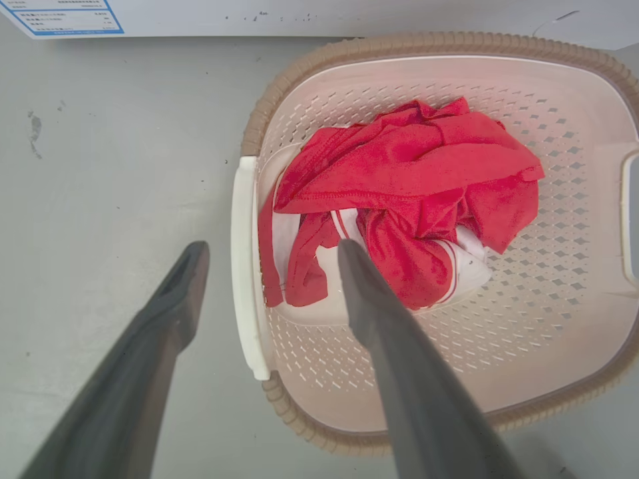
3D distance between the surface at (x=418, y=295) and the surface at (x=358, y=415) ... 14.0 cm
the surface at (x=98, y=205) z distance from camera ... 30.9 cm
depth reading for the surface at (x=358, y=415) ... 22.8 cm
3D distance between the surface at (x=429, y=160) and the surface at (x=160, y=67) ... 27.7 cm
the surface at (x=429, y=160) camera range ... 27.4 cm
